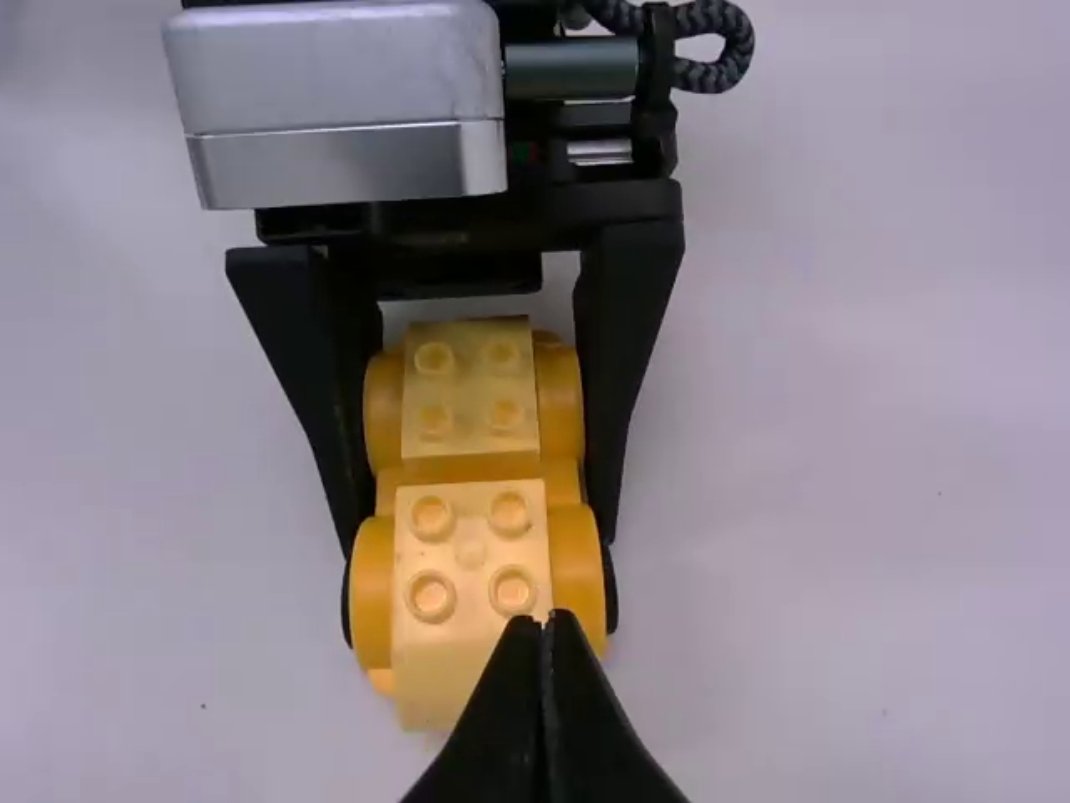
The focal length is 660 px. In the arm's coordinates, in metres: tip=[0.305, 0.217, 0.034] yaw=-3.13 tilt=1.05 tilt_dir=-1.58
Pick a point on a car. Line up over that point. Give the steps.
Car: at (478, 484)
Where the gripper would land: (532, 726)
Offset right in the image: about -0.013 m
Offset up in the image: about 0.043 m
Image right, in the arm's axes = (cos(yaw), sin(yaw)) = (cos(-3.13), sin(-3.13)) = (-1.000, -0.012)
Image up, in the arm's axes = (-sin(yaw), cos(yaw)) = (0.012, -1.000)
Move = offset right * image right + offset up * image up = -0.013 * (-1.000, -0.012) + 0.043 * (0.012, -1.000) = (0.014, -0.043) m
New position = tip + move = (0.305, 0.217) + (0.014, -0.043) = (0.319, 0.174) m
Length of the move = sqrt(0.014^2 + (-0.043)^2) = 0.045 m
Lined up already (within 0.02 m)? 0.045 >= 0.02, so no
